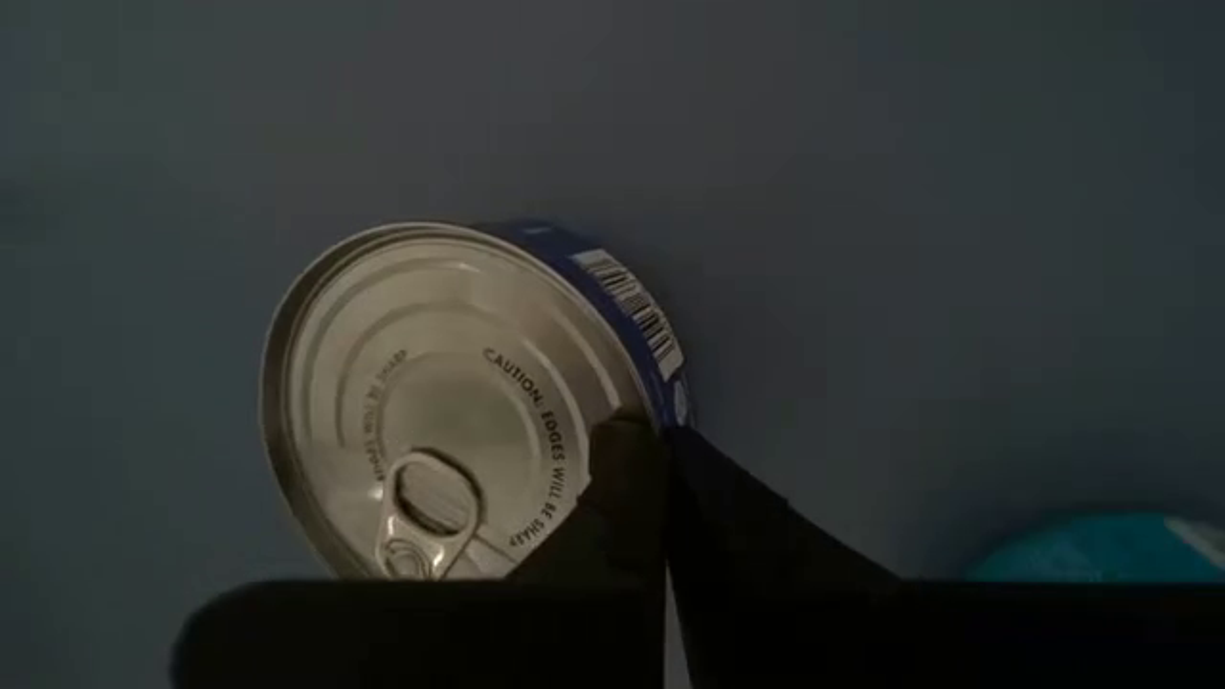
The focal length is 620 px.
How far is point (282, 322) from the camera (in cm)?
12.0
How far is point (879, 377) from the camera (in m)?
0.142
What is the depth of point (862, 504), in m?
0.149
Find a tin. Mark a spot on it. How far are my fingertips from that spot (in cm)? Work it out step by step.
Where the fingertips would meet: at (674, 458), depth: about 11.0 cm
Tin: at (469, 337), depth: about 10.9 cm
Forward = object depth - fingertip depth = 10.9 - 11.0 = -0.1 cm
Right of the fingertips: about -3.6 cm
Down from the fingertips: about -2.1 cm
Distance = sqrt(forward^2 + right^2 + down^2) = sqrt((-0.1)^2 + (-3.6)^2 + (-2.1)^2) = 4.2 cm
